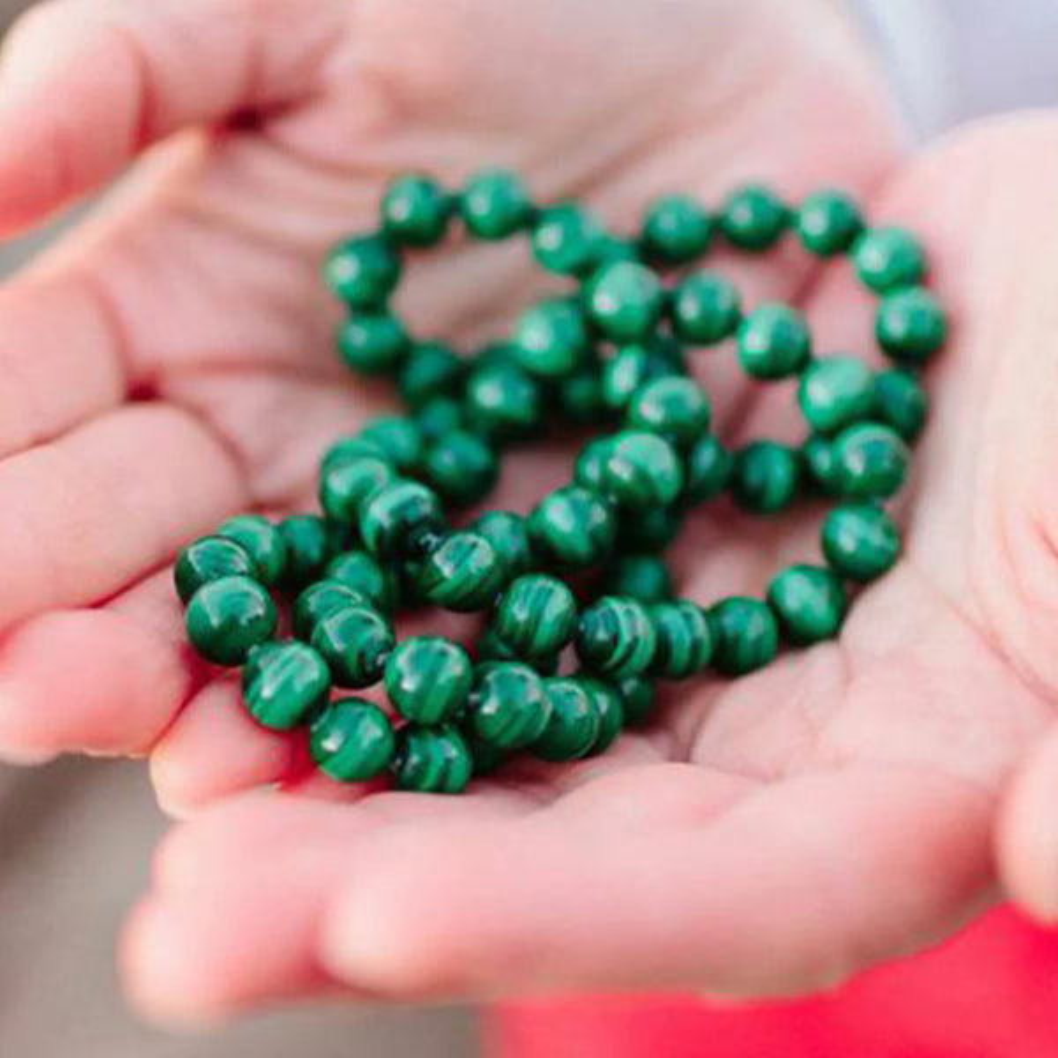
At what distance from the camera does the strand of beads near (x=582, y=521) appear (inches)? Roughly 8.9in from the viewpoint.
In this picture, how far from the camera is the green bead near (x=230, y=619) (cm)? Around 20.4cm.
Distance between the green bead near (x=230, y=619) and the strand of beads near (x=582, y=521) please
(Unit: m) I get 0.040m.
